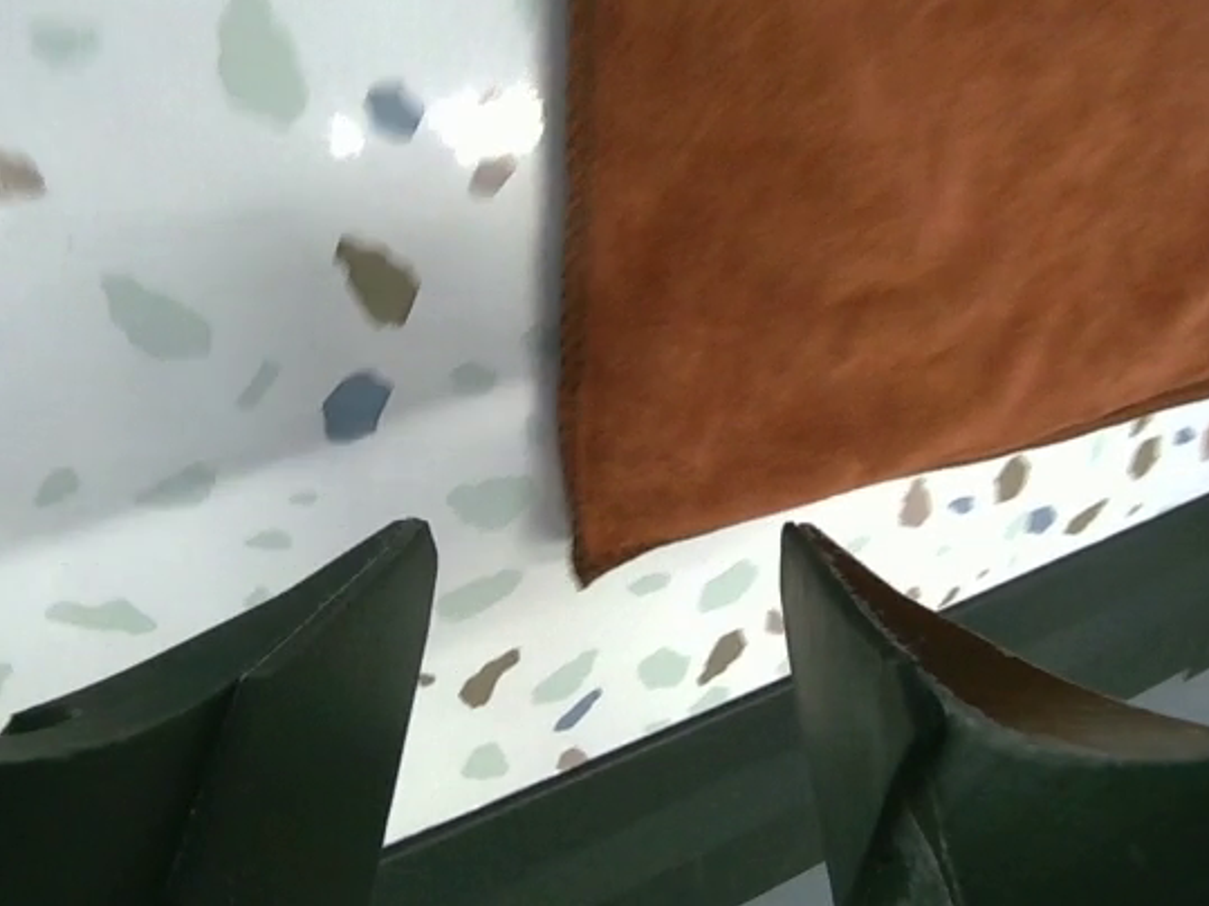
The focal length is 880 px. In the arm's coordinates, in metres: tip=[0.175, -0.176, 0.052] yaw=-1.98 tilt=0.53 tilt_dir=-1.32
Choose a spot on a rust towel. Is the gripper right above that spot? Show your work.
Rust towel: pixel (963, 140)
Spot straight below the gripper: (515, 405)
Error right in the picture: about 0.106 m
Error up in the picture: about 0.047 m
Picture right, in the arm's axes = (cos(yaw), sin(yaw)) = (cos(-1.98), sin(-1.98)) = (-0.398, -0.917)
Picture up, in the arm's axes = (-sin(yaw), cos(yaw)) = (0.917, -0.398)
Move = error right * picture right + error up * picture up = 0.106 * (-0.398, -0.917) + 0.047 * (0.917, -0.398) = (0.001, -0.116) m
Goal = tip + move = (0.175, -0.176) + (0.001, -0.116) = (0.176, -0.292) m
Distance to move = sqrt(0.001^2 + (-0.116)^2) = 0.116 m
Lined up (within 0.02 m)? 0.116 >= 0.02, so no
